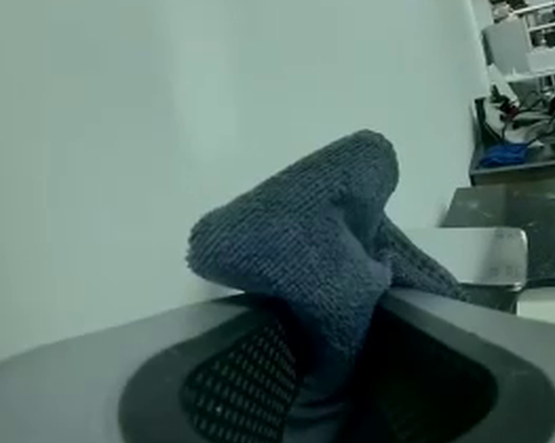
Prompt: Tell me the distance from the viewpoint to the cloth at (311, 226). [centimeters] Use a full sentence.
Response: From the lens, the cloth at (311, 226) is about 8.9 centimeters away.

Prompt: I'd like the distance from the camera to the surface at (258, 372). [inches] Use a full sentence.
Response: Looking through the camera, the surface at (258, 372) is about 3.7 inches away.

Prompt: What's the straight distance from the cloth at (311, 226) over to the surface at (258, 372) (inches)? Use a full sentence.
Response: A straight line from the cloth at (311, 226) to the surface at (258, 372) would be 1.8 inches long.

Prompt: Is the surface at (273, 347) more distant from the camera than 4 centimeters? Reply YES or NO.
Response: YES

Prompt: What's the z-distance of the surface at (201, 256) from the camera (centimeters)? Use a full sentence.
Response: From where the picture was taken, the surface at (201, 256) is about 9.3 centimeters away.

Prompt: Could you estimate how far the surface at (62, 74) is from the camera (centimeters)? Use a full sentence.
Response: The depth of the surface at (62, 74) is 10.7 centimeters.

